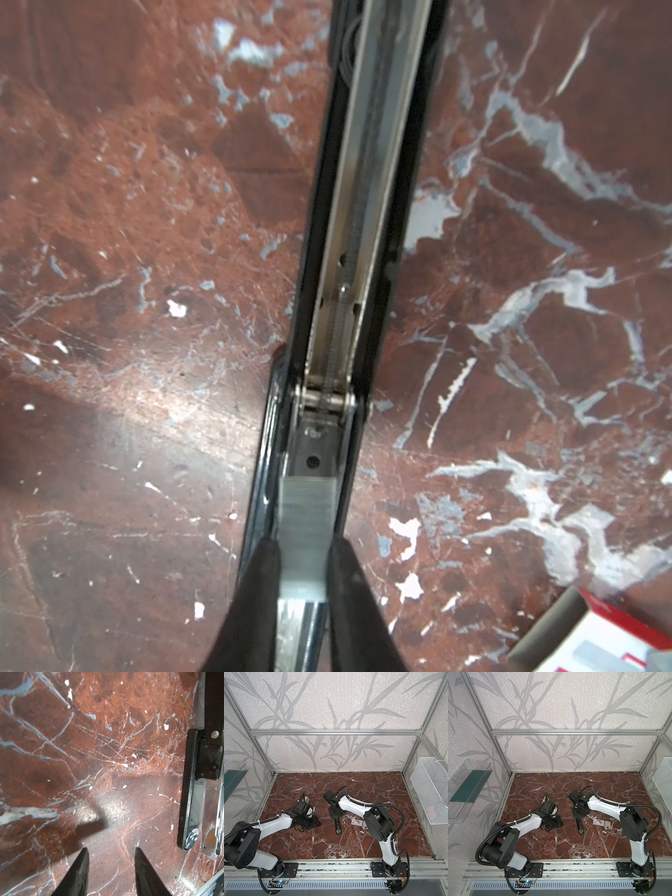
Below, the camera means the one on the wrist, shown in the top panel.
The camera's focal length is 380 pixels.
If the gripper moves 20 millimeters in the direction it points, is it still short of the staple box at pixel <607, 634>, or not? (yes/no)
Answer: no
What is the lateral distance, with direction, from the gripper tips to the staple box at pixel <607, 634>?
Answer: 107 millimeters to the right
